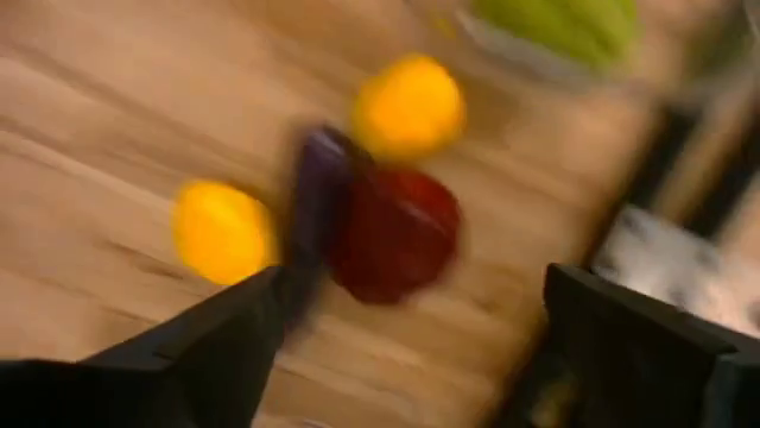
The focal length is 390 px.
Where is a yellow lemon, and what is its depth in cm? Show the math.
Pixel: (226, 238)
Endpoints: (175, 233), (274, 233)
Span in pixels = 274 − 175 = 99 px
Physical span ≈ 5.8 cm
Depth = focal length × physical span / span in pixels = 390 × 5.8 / 99 = 22.8 cm
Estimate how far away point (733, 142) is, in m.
0.259
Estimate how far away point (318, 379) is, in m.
0.292
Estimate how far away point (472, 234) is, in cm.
27.3
